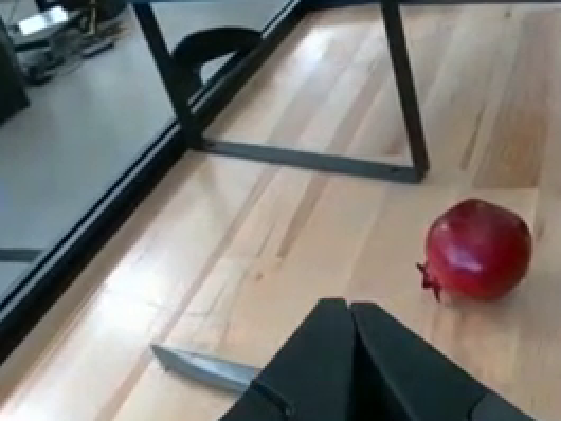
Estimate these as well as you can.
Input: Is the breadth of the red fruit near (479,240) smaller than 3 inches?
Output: yes
